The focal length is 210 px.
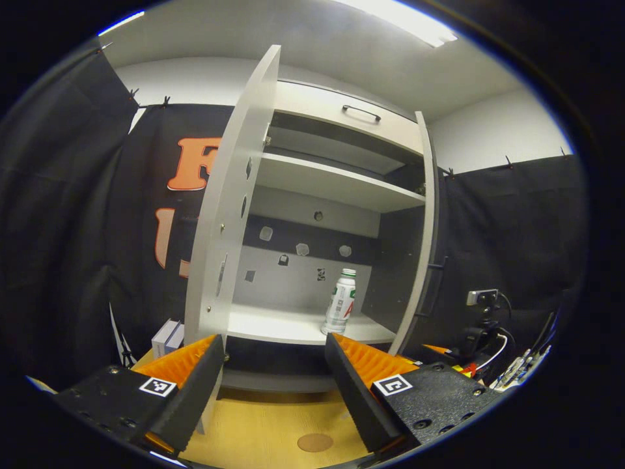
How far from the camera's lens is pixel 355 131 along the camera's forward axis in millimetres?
506

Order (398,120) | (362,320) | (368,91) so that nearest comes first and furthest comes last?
1. (398,120)
2. (362,320)
3. (368,91)

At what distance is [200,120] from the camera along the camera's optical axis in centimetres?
78.4

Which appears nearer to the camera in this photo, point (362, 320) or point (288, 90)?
point (288, 90)

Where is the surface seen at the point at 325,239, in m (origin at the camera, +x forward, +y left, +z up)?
(0.734, -0.048, -0.019)

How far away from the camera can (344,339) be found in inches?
5.23

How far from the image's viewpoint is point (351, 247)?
0.76 meters

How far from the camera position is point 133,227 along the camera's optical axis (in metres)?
0.67

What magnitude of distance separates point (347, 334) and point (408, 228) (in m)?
0.40

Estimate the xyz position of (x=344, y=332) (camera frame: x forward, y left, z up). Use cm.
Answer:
(51.8, -9.9, -30.5)

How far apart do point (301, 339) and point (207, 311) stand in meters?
0.34

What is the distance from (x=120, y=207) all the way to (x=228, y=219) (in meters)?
0.88

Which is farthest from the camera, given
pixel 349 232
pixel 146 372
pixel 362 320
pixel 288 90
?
pixel 349 232

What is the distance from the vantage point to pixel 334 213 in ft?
2.47

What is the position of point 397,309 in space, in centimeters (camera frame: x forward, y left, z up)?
(55.4, -26.4, -24.7)

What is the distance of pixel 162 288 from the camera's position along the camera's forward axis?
707mm

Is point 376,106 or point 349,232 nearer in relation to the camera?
point 376,106

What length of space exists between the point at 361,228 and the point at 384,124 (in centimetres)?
43.0

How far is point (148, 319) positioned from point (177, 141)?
1.00m

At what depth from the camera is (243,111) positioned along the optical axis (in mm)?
166

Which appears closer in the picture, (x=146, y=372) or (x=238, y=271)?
(x=146, y=372)

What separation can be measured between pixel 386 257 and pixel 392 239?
0.07 m

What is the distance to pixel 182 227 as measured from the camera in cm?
73.7
